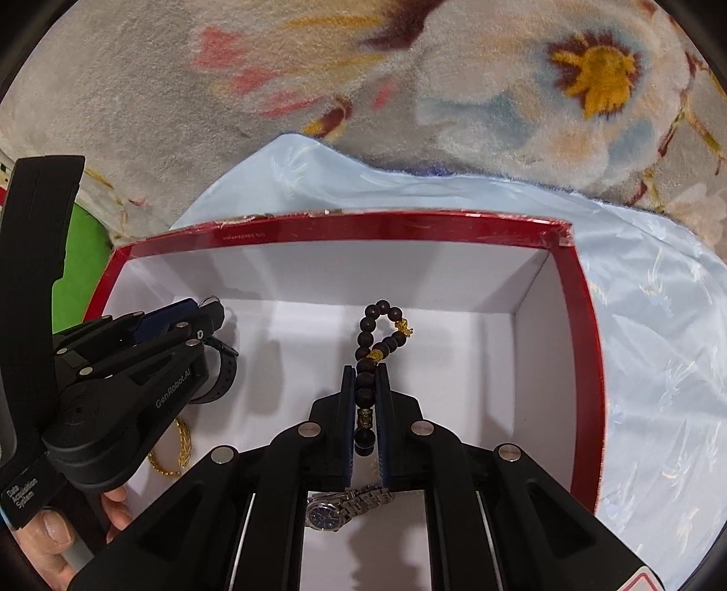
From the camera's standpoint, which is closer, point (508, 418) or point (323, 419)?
point (323, 419)

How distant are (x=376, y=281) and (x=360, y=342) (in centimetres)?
4.2

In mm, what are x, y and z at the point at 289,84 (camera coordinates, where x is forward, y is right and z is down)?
(138, -50, -145)

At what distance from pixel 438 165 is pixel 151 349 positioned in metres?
0.228

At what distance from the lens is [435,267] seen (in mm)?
139

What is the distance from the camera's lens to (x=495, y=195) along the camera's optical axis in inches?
6.65

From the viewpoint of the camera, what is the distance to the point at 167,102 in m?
0.136

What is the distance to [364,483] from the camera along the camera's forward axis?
5.63 inches

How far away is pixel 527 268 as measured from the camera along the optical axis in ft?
0.401

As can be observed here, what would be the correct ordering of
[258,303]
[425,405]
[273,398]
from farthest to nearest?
[258,303] → [273,398] → [425,405]

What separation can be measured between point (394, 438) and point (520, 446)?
10.2 cm

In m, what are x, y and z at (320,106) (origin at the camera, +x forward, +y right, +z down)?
(0.156, -0.031, -0.137)

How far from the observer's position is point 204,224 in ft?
0.467

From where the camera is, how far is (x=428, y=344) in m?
0.175

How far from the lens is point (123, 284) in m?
0.186

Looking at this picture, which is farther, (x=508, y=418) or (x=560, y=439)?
(x=508, y=418)

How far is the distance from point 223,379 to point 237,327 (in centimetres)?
4.8

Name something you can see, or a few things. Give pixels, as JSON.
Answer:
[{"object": "dark bead bracelet", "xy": [380, 333]}]
